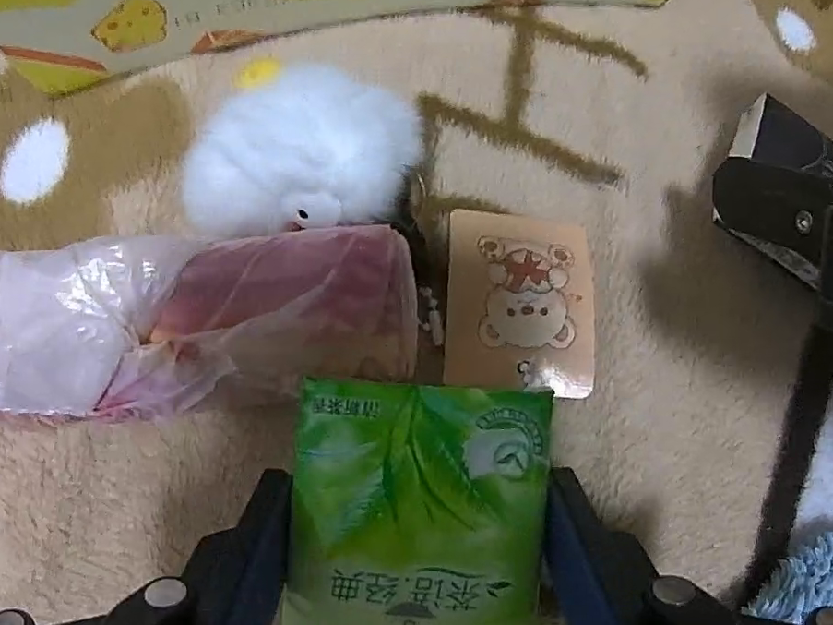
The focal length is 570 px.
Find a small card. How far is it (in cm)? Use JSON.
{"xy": [520, 281], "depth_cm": 14.9}
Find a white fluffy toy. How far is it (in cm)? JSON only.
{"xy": [311, 148], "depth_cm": 11.6}
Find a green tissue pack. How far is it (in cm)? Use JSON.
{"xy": [418, 489], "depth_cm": 10.6}
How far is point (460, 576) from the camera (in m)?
0.102
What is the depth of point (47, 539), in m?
0.135
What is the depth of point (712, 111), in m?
0.167
